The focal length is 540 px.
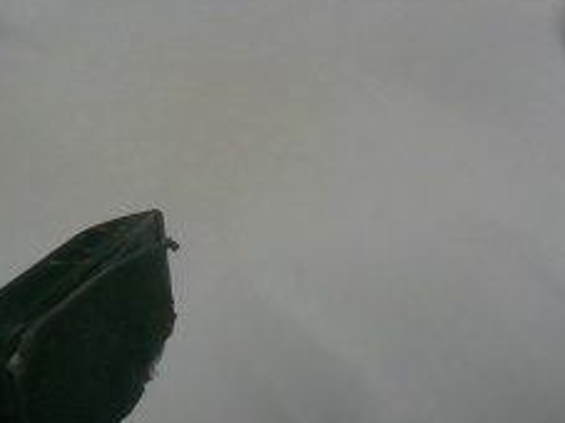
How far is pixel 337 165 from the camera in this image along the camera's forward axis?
0.222m

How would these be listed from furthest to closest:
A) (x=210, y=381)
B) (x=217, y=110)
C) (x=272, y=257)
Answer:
(x=217, y=110) > (x=272, y=257) > (x=210, y=381)

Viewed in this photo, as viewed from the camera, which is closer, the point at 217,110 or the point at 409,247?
the point at 409,247

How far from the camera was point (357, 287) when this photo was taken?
0.180m

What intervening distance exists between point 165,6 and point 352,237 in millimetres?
237

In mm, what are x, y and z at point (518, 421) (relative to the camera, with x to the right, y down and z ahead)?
(64, 57, 138)

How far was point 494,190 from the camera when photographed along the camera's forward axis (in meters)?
0.195

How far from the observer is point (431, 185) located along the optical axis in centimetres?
20.4

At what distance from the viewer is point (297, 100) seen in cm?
25.9

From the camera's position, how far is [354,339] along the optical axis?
16.7 cm

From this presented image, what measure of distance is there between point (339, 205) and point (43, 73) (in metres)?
0.205

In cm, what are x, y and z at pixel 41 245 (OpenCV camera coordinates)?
(-9.1, 1.3, 22.7)

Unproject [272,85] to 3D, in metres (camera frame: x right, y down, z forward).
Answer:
(-0.004, -0.062, 0.272)

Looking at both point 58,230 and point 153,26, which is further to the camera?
point 153,26

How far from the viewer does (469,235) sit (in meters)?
0.184

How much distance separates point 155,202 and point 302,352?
3.78 inches

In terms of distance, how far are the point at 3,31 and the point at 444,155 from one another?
30.1cm

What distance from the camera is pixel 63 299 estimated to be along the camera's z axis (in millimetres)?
68

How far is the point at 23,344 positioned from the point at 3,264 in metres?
0.179

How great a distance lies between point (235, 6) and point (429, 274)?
0.235m

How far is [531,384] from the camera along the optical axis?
14.4 centimetres

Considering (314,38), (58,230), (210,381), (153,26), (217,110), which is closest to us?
(210,381)
